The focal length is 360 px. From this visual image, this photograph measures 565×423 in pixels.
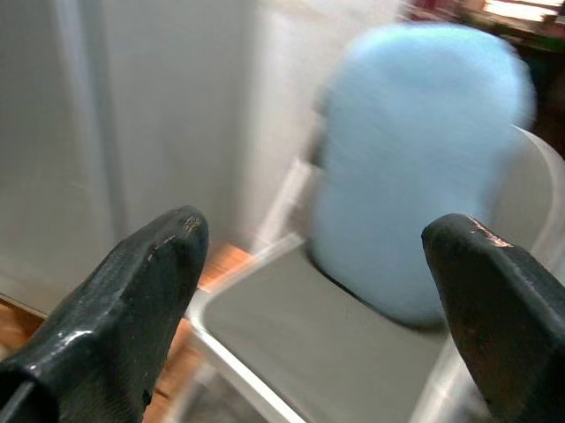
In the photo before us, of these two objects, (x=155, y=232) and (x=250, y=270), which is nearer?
(x=155, y=232)

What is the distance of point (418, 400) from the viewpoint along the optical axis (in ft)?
1.697

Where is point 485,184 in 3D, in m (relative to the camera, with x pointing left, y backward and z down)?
(-0.290, -0.505, -0.034)

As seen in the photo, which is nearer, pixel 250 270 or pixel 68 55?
pixel 68 55

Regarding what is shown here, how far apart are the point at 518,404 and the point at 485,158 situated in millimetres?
509

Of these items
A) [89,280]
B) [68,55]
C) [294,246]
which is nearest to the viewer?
[89,280]

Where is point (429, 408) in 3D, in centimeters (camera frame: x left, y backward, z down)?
(-21.2, -50.9, 28.8)

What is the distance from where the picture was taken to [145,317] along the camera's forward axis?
0.068 m

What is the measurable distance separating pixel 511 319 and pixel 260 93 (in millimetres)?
816

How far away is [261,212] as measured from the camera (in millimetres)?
1008

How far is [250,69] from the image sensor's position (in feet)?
2.535

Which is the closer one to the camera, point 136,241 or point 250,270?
point 136,241

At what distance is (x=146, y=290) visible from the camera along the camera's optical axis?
6.8cm

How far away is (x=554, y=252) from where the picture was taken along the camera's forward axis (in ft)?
1.740

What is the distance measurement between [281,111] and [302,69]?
0.109 m

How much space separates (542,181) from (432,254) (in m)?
0.507

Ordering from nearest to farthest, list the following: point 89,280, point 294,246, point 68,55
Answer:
point 89,280
point 68,55
point 294,246

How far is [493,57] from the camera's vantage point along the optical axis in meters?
0.492

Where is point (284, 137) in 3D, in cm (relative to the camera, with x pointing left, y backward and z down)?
(-0.7, -88.9, -17.6)

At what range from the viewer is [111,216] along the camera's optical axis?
1.735 ft

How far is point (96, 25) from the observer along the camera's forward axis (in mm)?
400

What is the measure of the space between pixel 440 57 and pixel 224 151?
46.3 cm

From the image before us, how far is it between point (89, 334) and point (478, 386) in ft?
0.256
